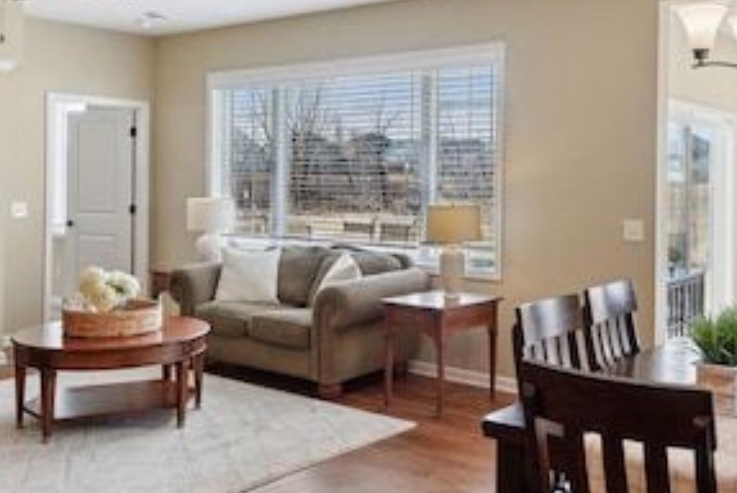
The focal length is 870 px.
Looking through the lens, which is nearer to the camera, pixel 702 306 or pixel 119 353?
pixel 119 353

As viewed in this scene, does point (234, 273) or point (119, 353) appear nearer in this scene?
point (119, 353)

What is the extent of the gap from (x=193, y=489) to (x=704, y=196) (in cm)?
469

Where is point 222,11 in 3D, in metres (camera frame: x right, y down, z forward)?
(-1.13, -1.85, 6.76)

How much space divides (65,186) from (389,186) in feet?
11.8

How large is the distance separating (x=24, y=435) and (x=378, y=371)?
225 centimetres

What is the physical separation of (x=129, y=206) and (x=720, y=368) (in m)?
6.43

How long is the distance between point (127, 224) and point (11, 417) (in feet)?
10.5

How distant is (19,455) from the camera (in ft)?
14.4

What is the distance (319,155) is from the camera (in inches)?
273

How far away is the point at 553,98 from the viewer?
5.42 metres

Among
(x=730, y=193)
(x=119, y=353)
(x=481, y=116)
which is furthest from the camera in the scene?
(x=730, y=193)

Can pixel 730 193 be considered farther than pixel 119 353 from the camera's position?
Yes

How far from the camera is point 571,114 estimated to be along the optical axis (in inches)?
210

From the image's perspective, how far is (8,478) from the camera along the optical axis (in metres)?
4.07

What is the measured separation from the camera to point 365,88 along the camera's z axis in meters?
6.60

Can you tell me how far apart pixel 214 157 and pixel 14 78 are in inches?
66.2

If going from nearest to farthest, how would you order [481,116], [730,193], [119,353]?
[119,353] → [481,116] → [730,193]

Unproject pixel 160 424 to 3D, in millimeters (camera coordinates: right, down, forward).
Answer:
(-1107, 949, 4858)

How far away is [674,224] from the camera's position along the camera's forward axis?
587cm

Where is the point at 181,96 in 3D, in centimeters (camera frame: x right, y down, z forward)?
(-166, -136, 784)

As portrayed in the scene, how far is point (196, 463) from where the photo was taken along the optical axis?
167 inches

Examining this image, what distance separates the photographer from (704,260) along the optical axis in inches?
269
